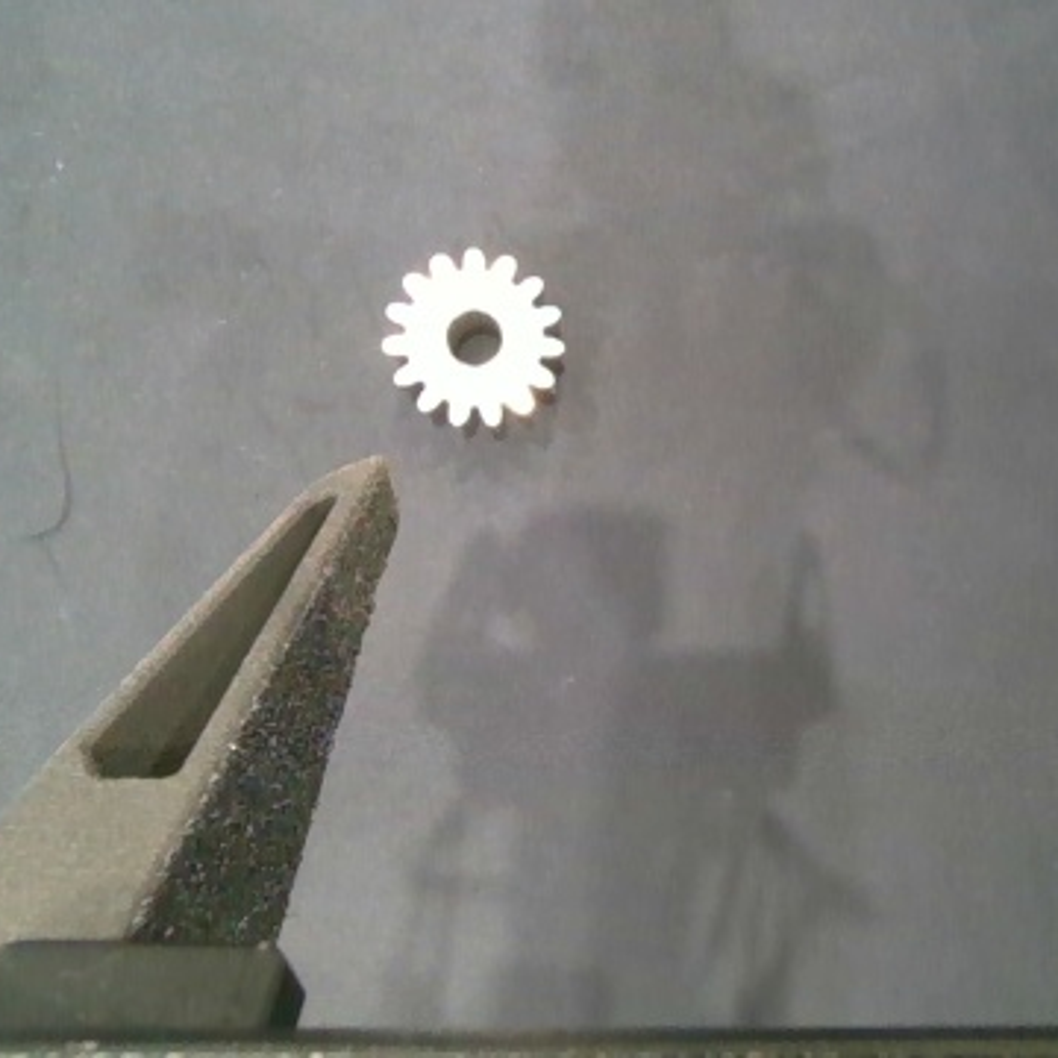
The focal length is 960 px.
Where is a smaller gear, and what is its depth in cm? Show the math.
Position in the image: (474, 298)
Edges: (467, 419), (479, 252)
Apparent size = √((479 - 467)² + (419 - 252)²) = 167 px
Physical size ≈ 4.7 cm
Depth = focal length · physical size / apparent size = 960 · 4.7 / 167 = 27.0 cm
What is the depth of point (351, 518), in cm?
11.1
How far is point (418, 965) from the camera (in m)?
0.304
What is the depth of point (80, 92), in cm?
28.3
